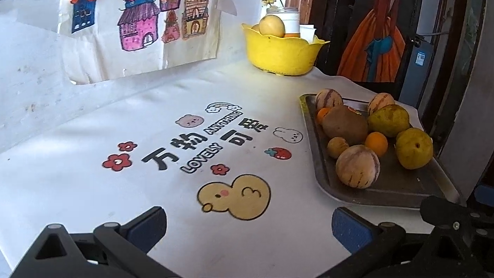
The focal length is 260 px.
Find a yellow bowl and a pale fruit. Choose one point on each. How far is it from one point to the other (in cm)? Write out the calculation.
Yellow bowl: at (282, 54), depth ≈ 54.0 cm
Pale fruit: at (272, 26), depth ≈ 49.9 cm
Offset in the image plane ≈ 5.4 cm
Depth offset = 54.0 - 49.9 = 4.1 cm
Straight-line distance = sqrt(offset in the image plane^2 + depth offset^2) = sqrt(5.4^2 + 4.1^2) = 6.8 cm
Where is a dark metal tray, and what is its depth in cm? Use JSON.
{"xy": [404, 189], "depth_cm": 26.5}
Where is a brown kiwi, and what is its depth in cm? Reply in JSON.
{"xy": [345, 122], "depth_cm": 31.6}
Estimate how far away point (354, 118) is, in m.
0.317
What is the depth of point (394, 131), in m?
0.354
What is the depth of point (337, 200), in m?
0.239
